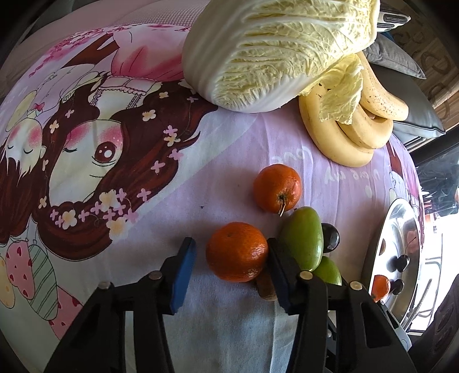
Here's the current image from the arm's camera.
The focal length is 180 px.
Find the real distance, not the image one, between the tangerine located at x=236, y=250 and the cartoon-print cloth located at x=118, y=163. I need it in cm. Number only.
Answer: 11.0
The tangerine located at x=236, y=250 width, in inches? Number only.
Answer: 1.5
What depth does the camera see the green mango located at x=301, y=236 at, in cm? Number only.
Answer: 11.2
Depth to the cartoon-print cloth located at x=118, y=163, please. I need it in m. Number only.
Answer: 0.118
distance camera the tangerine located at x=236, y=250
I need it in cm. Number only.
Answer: 9.9
